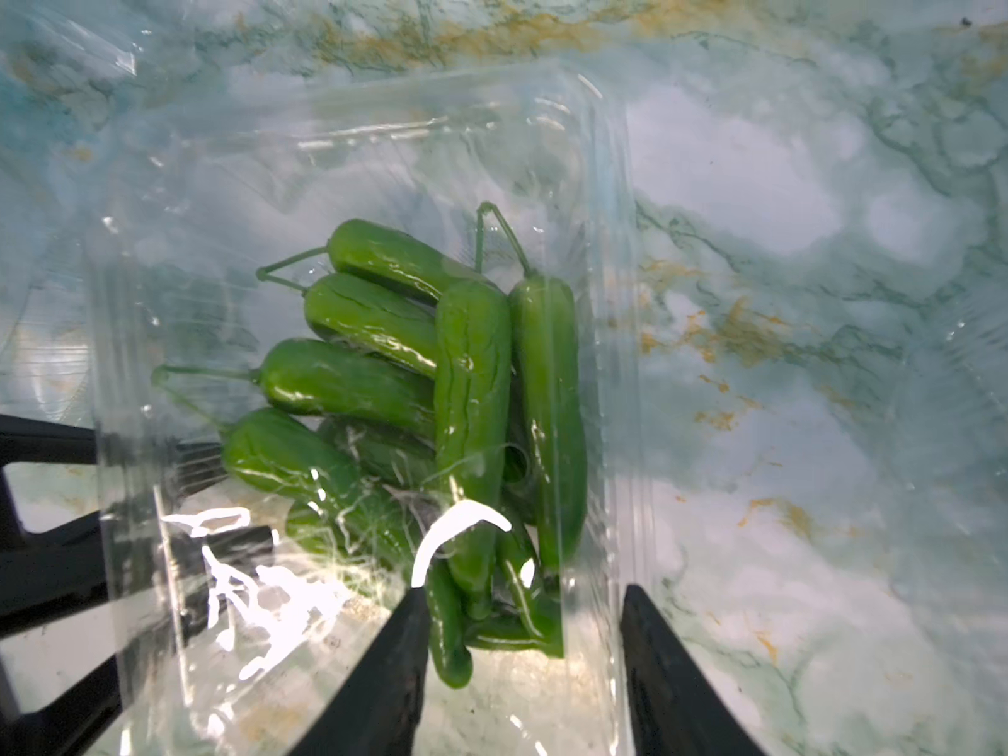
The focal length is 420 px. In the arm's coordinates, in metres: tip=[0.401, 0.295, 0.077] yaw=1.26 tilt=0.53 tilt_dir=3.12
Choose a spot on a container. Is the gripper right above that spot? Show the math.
Container: pixel (235, 184)
Where the gripper would land: (530, 560)
Offset right in the picture ≈ -0.136 m
Offset up in the picture ≈ 0.131 m
Picture right, in the arm's axes = (cos(yaw), sin(yaw)) = (cos(1.26), sin(1.26)) = (0.306, 0.952)
Picture up, in the arm's axes = (-sin(yaw), cos(yaw)) = (-0.952, 0.306)
Move = offset right × picture right + offset up × picture up = -0.136 × (0.306, 0.952) + 0.131 × (-0.952, 0.306) = (-0.166, -0.089) m
Goal = tip + move = (0.401, 0.295) + (-0.166, -0.089) = (0.235, 0.206) m
Distance to move = √((-0.166)² + (-0.089)²) = 0.188 m
Lined up (within 0.02 m)? 0.188 ≥ 0.02, so no
